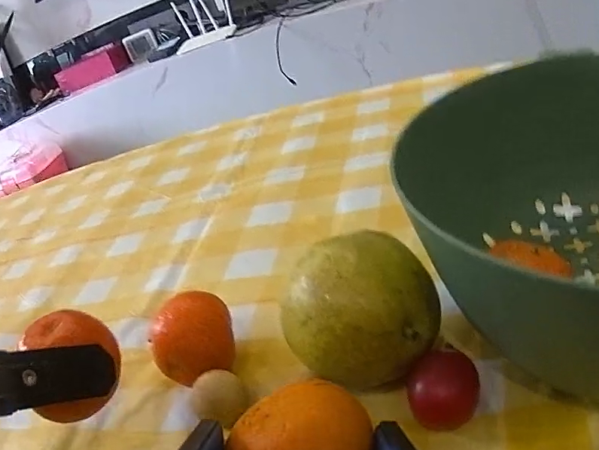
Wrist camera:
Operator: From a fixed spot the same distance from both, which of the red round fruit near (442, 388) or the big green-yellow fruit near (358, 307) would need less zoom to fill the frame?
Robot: the big green-yellow fruit
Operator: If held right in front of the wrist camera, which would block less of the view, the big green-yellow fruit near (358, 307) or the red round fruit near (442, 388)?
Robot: the red round fruit
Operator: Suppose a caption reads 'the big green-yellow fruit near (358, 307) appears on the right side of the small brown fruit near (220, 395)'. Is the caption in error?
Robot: no
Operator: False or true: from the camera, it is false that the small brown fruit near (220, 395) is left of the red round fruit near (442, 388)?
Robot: false
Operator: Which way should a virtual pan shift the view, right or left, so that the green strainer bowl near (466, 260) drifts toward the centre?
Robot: right
